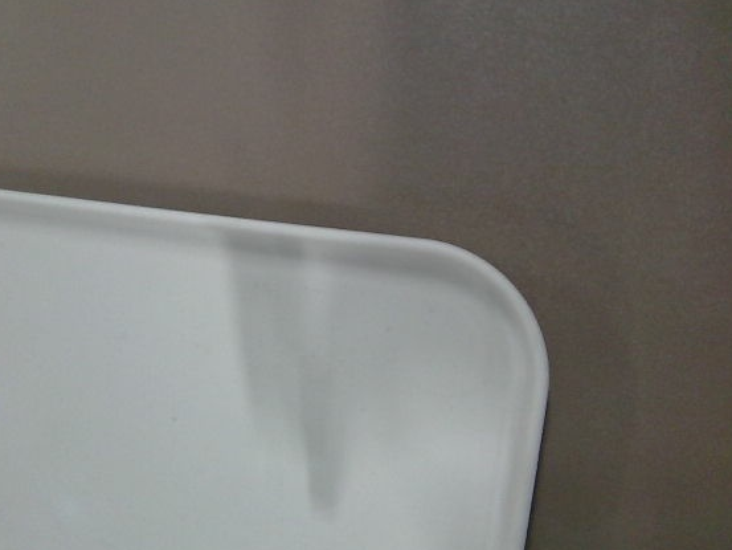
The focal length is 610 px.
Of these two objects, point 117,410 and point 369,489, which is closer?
point 369,489

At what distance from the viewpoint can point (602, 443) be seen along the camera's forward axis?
16.3 cm

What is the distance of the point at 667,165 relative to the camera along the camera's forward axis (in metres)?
0.15

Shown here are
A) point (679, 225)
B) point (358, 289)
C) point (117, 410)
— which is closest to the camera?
point (679, 225)

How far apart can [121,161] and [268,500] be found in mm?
121

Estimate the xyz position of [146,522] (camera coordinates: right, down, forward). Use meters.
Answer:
(-0.076, 0.085, 0.208)

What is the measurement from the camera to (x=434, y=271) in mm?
172

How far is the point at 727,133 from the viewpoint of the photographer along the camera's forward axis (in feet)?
0.49

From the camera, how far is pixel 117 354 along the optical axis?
207mm

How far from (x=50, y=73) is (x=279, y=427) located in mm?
143

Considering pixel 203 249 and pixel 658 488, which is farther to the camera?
pixel 203 249

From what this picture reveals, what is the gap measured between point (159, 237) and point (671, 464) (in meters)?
0.16

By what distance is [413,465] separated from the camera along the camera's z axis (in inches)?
7.02

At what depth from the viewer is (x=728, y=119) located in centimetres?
14.8

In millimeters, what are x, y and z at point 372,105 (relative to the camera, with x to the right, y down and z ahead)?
(2, -48, 174)

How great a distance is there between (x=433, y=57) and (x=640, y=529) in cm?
13.7

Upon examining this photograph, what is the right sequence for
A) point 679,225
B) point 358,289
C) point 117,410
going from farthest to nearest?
point 117,410 → point 358,289 → point 679,225

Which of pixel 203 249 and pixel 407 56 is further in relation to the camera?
pixel 203 249

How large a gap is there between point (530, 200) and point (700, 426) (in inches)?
2.78

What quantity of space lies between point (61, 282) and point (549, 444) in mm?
168

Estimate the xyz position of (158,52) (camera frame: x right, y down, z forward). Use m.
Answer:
(-0.066, -0.071, 0.194)

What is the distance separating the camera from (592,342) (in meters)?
0.16

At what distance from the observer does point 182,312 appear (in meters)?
0.20
